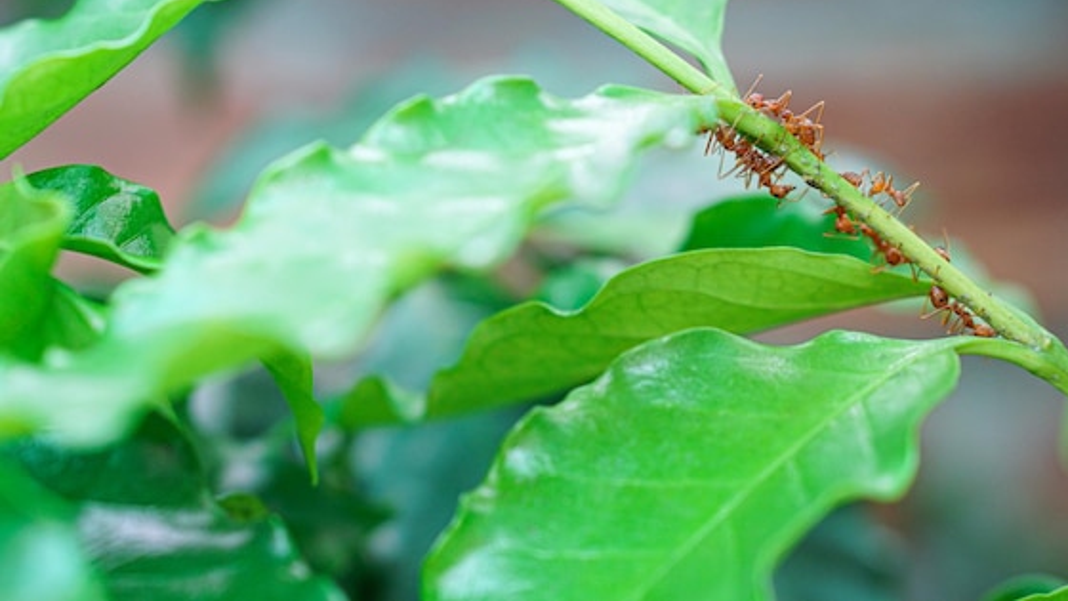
How far away does the green leaf seen at x=653, y=313 sit from the point where this was shot, in mm? Roughly is fine. Write numbers in words.
One hundred eighty-five millimetres

I want to know how far the green stem seen at x=817, y=174 is from the camera. Answer in mm. Roughly is fine. Write numbers in words.
One hundred seventy-nine millimetres

dist the green stem seen at x=817, y=174 to the green leaf seen at x=653, y=313, in mm? Roughly is fine. Write numbers in words.
Twenty millimetres

